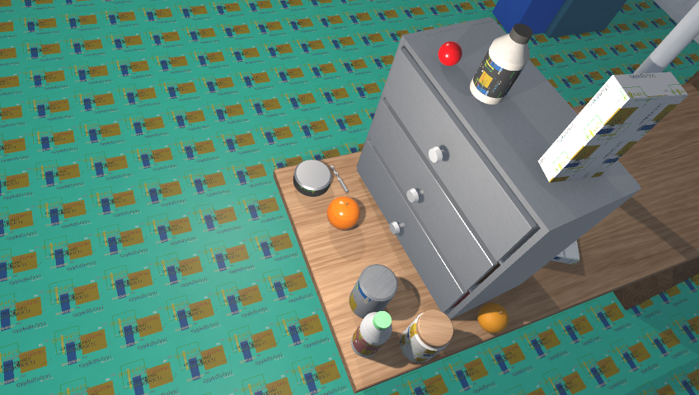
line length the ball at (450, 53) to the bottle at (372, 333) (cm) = 49
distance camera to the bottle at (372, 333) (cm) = 85
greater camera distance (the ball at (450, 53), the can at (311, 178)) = can
